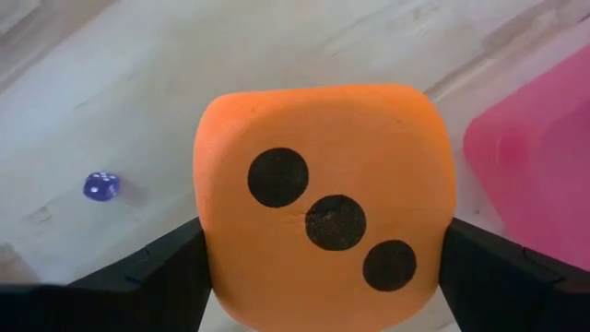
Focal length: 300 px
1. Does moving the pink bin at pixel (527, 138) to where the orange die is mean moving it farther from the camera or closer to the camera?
Closer.
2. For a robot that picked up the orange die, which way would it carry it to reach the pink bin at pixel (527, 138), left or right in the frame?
Right.
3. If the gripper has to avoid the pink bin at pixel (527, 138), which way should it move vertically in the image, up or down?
Down.
